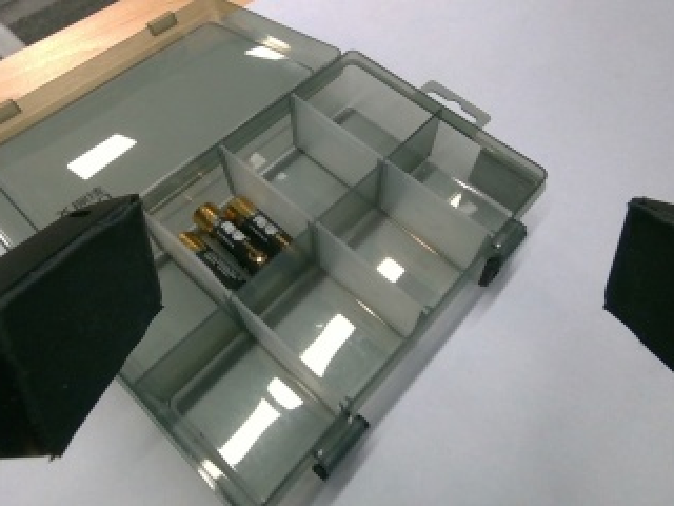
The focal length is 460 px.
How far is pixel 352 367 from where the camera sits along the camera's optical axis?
0.212 m

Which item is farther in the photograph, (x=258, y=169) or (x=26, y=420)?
(x=258, y=169)

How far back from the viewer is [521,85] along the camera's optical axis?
305mm

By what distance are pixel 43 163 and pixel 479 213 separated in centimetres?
24.8

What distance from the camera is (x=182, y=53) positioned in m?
0.312

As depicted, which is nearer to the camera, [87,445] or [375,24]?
[87,445]

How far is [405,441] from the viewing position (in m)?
0.196

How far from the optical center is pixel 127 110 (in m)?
0.286

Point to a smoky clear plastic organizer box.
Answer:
[458,159]

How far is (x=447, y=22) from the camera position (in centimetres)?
33.6

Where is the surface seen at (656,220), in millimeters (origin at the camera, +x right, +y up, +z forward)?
(55, 6, 76)

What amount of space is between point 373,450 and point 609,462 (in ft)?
0.337

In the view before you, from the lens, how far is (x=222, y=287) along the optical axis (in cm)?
18.8

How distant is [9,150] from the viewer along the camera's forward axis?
0.266m

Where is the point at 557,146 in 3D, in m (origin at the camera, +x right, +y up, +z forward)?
(0.138, 0.066, 0.279)

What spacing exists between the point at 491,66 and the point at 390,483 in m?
0.272

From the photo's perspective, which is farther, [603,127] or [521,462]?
[603,127]

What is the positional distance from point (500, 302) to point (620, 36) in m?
0.250
